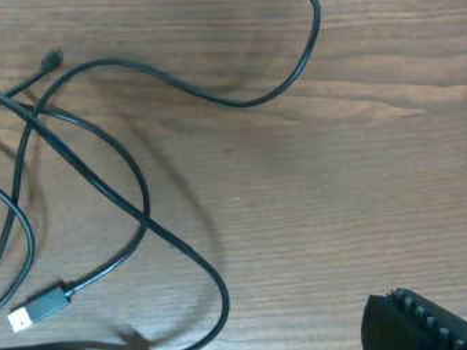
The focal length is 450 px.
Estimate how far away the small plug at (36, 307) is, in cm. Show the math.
Real size: about 4.1 cm
Endpoints: (10, 322), (66, 292)
Apparent size = sqrt((66 - 10)^2 + (322 - 292)^2) = 64 px
Depth = focal length * real size / apparent size = 450 * 4.1 / 64 = 28.8 cm
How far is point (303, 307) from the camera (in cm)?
31.1
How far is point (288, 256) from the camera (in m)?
0.318
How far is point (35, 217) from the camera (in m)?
0.314
